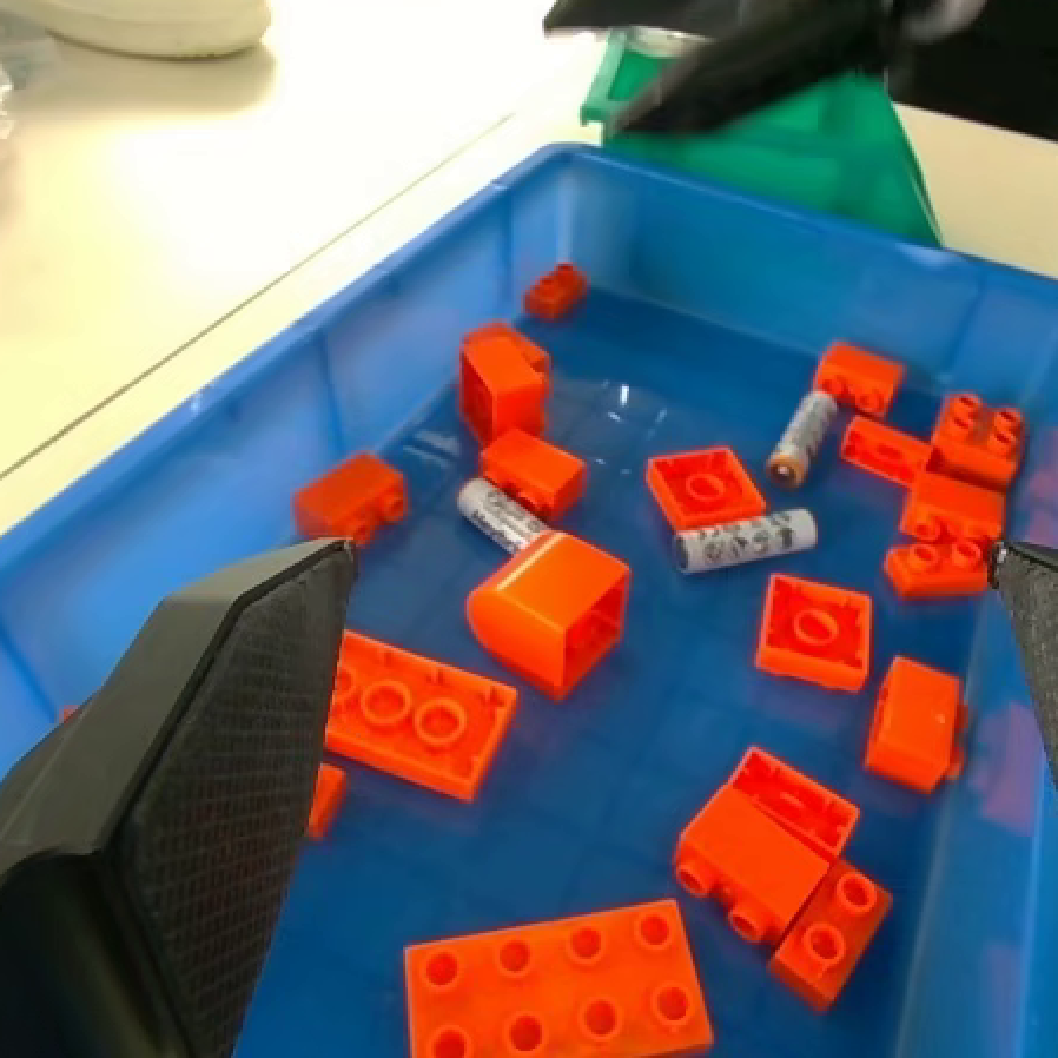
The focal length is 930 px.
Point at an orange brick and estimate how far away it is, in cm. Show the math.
Position in the image: (594, 986)
Edges: (410, 1026), (695, 974)
Apparent size = sqrt((695 - 410)^2 + (1026 - 974)^2) = 290 px
True size: about 5.7 cm
Distance = focal length * true size / apparent size = 930 * 5.7 / 290 = 18.3 cm
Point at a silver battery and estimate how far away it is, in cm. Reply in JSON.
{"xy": [484, 503], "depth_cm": 28.0}
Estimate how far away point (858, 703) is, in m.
0.252
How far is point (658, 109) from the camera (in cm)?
29.5
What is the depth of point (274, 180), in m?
0.457
